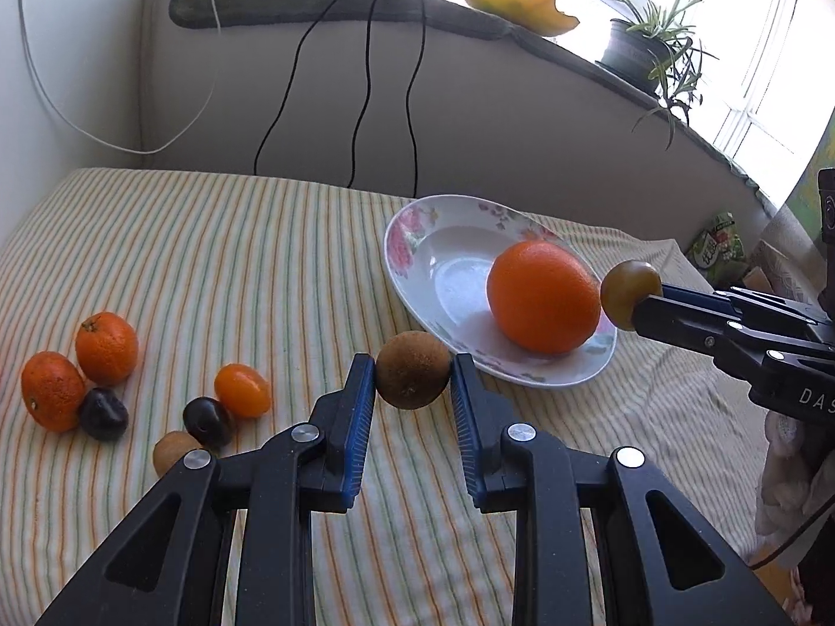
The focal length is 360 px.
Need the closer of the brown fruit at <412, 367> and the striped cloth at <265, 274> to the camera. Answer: brown fruit
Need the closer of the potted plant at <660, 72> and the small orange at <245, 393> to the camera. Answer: small orange
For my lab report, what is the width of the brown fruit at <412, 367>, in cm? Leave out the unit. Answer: 2.4
